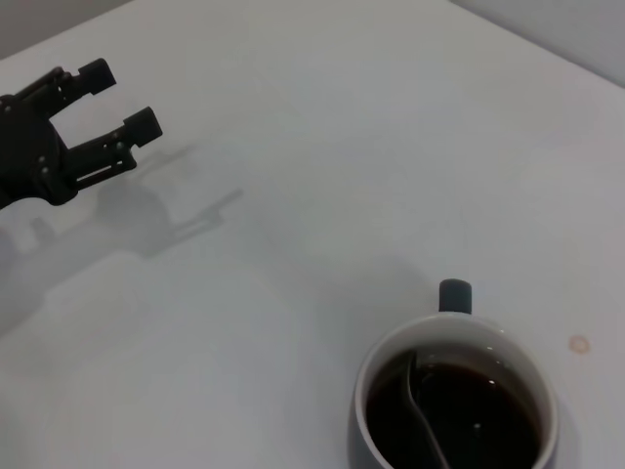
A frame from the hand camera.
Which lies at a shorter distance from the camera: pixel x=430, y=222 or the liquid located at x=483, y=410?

the liquid located at x=483, y=410

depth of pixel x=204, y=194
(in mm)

438 mm

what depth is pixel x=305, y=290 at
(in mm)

376 mm

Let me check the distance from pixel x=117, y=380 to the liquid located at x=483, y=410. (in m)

0.208 m

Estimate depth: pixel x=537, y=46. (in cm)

50.4 cm

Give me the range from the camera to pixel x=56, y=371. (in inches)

14.1 in

